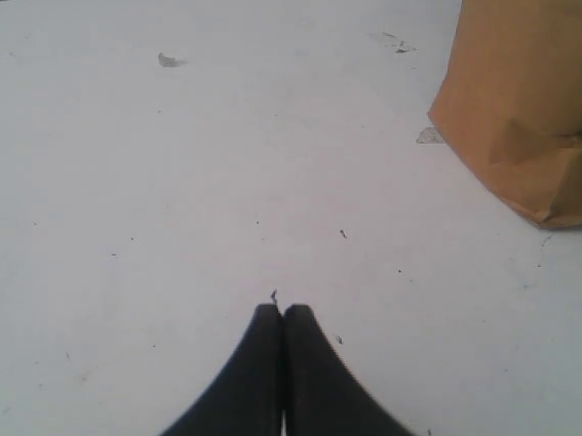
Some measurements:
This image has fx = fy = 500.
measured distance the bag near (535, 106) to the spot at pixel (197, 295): 21.7 centimetres
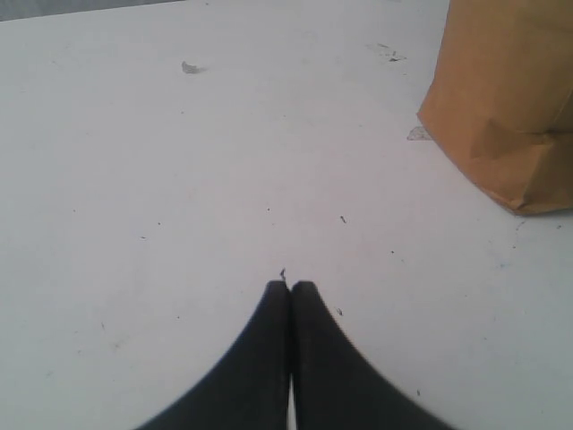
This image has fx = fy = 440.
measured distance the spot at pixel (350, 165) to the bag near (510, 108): 12.8 centimetres
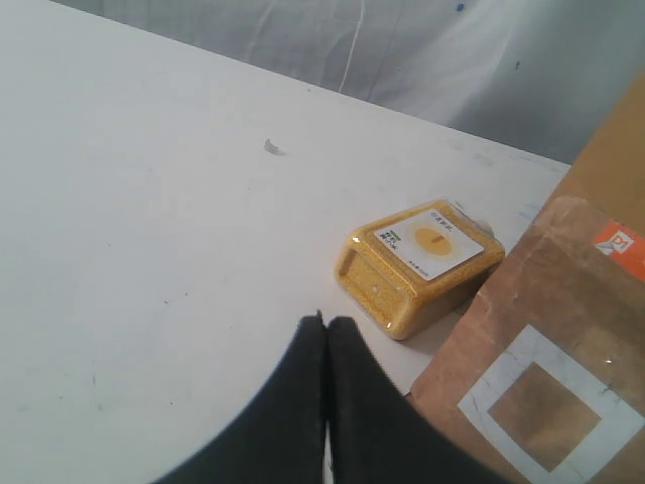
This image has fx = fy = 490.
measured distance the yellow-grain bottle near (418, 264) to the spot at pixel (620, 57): 58.1 centimetres
